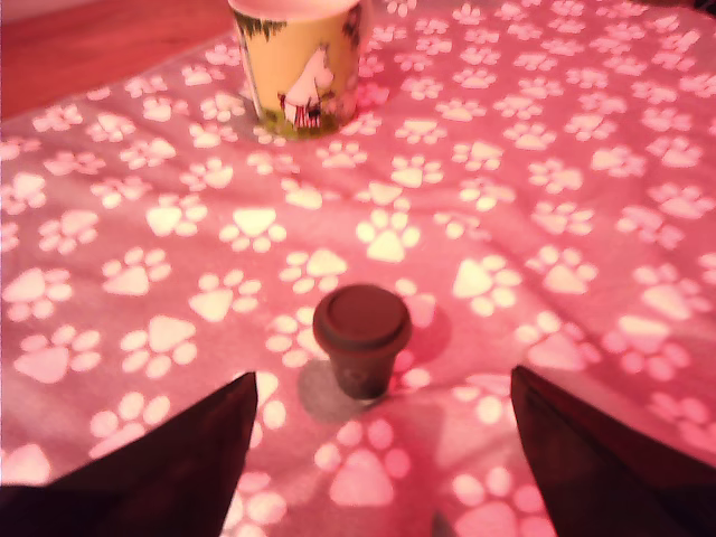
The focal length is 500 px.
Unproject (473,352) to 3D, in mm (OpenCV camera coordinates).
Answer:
(48, 35, 217)

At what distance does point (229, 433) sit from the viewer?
0.109 meters

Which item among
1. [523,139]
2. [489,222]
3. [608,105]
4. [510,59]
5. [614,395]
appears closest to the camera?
[614,395]

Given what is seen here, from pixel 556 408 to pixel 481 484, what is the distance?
8.9 centimetres

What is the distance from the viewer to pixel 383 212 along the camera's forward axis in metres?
0.274

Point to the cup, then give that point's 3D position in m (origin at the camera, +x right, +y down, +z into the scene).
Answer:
(298, 65), at (-0.038, -0.124, 0.303)

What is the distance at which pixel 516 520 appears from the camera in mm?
169

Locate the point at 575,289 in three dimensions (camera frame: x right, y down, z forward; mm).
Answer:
(103, 8, 244)

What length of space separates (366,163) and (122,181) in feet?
0.485

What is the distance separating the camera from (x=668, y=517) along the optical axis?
0.224 feet

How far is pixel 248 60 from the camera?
31.5 cm

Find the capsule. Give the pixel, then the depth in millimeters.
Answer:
[363, 339], 173 millimeters

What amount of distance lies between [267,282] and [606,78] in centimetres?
32.2

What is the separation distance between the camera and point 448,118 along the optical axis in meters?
0.358

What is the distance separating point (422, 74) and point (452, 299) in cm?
24.0

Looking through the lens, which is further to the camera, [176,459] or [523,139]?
[523,139]

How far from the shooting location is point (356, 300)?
188mm

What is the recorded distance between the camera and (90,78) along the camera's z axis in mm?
405

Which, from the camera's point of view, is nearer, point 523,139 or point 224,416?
point 224,416
